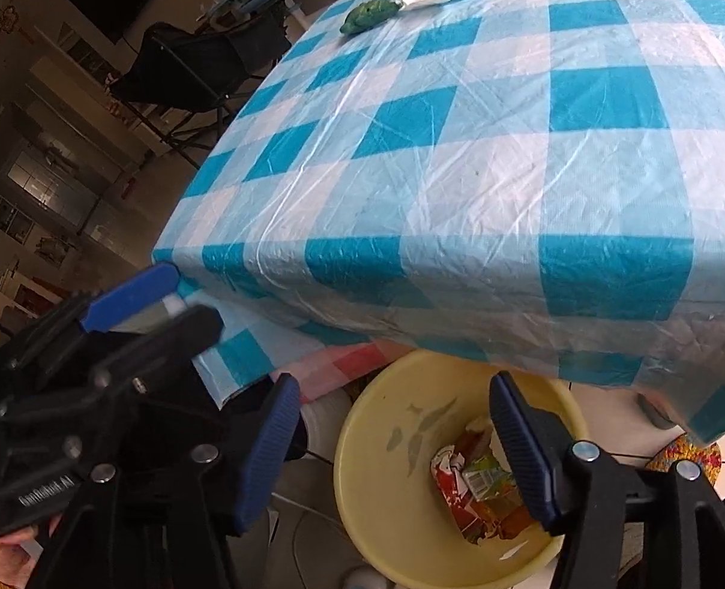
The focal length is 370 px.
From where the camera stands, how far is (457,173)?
5.88 inches

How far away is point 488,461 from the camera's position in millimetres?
373

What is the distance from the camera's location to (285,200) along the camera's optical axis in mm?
214

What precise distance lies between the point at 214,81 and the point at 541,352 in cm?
114.8

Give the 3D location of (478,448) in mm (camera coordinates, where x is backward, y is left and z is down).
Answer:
(-415, -140, 193)

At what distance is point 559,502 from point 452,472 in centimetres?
37.3

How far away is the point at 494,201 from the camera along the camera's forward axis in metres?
0.130

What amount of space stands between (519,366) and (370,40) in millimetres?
318

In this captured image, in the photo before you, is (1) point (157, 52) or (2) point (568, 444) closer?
(2) point (568, 444)

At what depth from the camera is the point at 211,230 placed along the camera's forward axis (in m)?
0.252

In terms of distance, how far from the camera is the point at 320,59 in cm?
33.3

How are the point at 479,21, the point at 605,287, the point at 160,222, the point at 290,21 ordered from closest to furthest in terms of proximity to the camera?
1. the point at 605,287
2. the point at 479,21
3. the point at 290,21
4. the point at 160,222

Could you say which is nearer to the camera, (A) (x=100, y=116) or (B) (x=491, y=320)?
(B) (x=491, y=320)

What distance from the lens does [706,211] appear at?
79 millimetres

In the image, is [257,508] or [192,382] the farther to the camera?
[192,382]

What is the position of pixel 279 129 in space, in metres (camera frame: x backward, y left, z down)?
(-0.283, 0.072, -0.138)

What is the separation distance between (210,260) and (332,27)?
1.164ft

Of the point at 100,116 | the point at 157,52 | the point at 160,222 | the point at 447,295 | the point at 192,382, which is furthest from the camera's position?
the point at 100,116

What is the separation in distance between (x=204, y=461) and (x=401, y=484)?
359 millimetres

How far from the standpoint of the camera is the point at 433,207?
14.7cm

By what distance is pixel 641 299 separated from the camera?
106 millimetres

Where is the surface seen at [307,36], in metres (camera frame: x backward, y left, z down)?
(-0.418, 0.085, -0.356)

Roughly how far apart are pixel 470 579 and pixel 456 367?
19.8cm
